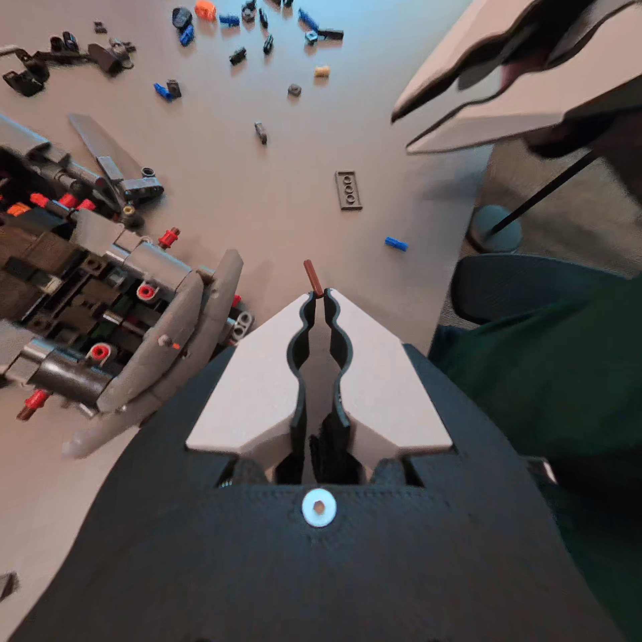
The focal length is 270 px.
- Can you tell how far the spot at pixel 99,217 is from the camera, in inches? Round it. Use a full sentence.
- Relative to the camera, the spot at pixel 99,217 sits at a depth of 5 in.
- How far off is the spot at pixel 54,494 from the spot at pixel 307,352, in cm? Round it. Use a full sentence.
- The spot at pixel 54,494 lies at a distance from the spot at pixel 307,352 of about 15 cm.
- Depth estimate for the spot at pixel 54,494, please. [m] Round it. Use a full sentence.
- The camera sees the spot at pixel 54,494 at a depth of 0.13 m.
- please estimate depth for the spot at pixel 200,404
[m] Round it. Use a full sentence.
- The spot at pixel 200,404 has a depth from the camera of 0.07 m.
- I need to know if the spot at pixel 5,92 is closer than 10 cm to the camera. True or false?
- false
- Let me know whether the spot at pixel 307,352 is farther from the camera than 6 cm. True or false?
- true
